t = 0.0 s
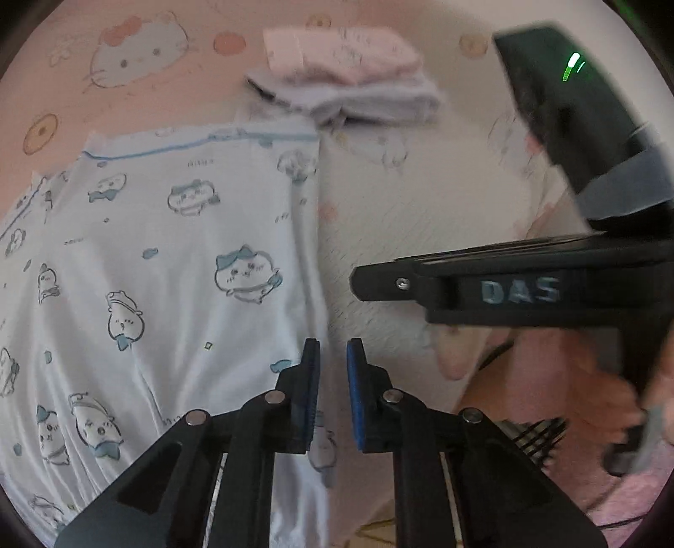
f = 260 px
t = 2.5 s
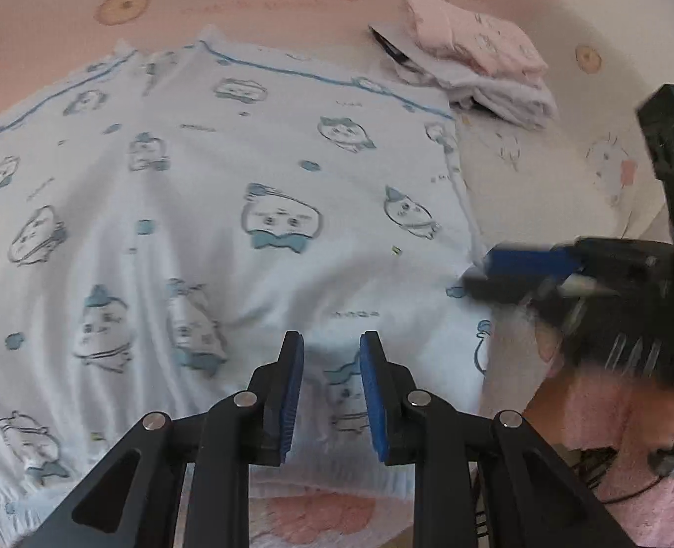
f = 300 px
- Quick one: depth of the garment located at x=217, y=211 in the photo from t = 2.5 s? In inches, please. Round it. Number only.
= 6
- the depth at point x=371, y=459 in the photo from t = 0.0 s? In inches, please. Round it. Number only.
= 5
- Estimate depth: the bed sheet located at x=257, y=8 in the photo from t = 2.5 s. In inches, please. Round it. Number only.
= 11
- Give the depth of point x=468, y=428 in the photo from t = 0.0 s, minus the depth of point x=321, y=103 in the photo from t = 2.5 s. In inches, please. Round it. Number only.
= -6
